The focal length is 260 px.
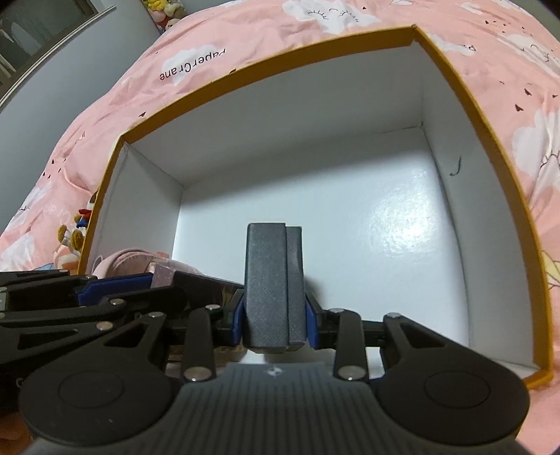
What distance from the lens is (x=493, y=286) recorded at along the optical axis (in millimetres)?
108

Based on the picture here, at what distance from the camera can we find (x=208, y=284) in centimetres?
16.1

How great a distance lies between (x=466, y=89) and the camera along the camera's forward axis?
9.5 centimetres

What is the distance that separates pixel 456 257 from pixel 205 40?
0.66 m

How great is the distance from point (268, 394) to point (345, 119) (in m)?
0.23

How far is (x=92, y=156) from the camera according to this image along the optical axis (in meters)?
0.33

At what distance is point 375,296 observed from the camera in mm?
187

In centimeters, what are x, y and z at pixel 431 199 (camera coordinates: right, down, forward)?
(13.3, -2.9, 19.2)

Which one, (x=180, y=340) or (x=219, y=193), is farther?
(x=219, y=193)

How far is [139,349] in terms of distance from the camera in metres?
0.06

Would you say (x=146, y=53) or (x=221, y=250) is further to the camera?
(x=146, y=53)

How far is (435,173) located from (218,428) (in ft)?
0.79

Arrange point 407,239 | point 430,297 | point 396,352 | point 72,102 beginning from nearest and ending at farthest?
point 396,352 → point 430,297 → point 407,239 → point 72,102

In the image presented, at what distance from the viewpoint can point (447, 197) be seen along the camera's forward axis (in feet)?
0.61

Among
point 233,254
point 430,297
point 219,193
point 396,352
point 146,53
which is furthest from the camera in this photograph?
point 146,53

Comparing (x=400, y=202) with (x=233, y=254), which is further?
(x=233, y=254)

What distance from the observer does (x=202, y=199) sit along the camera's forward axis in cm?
30.0

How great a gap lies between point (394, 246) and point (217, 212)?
0.18 meters

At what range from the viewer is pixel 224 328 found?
0.10 metres

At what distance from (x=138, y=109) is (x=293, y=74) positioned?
31.2 cm

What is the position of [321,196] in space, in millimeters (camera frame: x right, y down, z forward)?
(43, -35, 238)

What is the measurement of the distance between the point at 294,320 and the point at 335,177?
159 millimetres

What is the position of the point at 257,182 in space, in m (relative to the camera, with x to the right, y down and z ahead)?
(-0.019, -0.054, 0.274)
